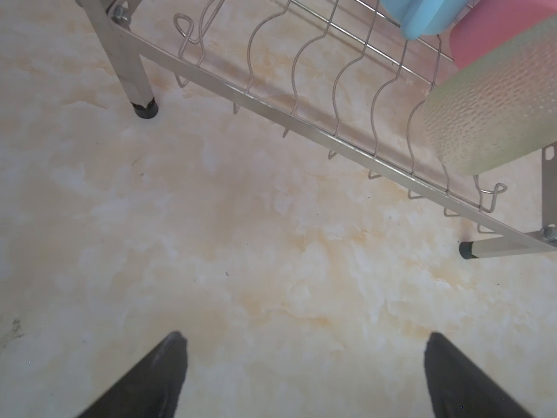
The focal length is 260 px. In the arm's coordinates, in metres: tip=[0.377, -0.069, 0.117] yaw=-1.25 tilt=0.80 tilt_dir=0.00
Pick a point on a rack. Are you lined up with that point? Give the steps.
Rack: at (374, 145)
Where the gripper would land if it went straight down: (253, 313)
Error right in the image ~ 0.110 m
Error up in the image ~ 0.141 m
Image right, in the arm's axes = (cos(yaw), sin(yaw)) = (cos(-1.25), sin(-1.25)) = (0.315, -0.949)
Image up, in the arm's axes = (-sin(yaw), cos(yaw)) = (0.949, 0.315)
Move = error right * image right + error up * image up = 0.110 * (0.315, -0.949) + 0.141 * (0.949, 0.315) = (0.168, -0.060) m
New position = tip + move = (0.377, -0.069) + (0.168, -0.060) = (0.545, -0.129) m
Length of the move = sqrt(0.168**2 + (-0.060)**2) = 0.178 m
Lined up (within 0.02 m)? 0.178 >= 0.02, so no
